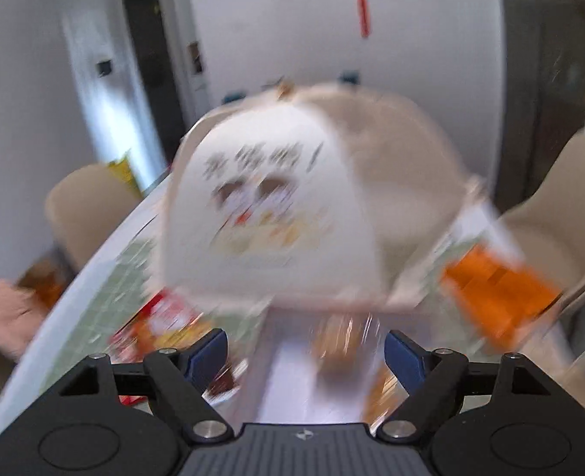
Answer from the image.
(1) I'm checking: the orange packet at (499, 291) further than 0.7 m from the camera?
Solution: no
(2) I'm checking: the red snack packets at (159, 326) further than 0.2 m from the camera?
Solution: yes
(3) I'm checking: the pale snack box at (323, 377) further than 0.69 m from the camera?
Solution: no
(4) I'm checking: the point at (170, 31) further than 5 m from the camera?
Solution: no
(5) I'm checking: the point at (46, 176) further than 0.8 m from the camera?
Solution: yes
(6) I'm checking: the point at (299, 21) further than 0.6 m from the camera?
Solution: yes
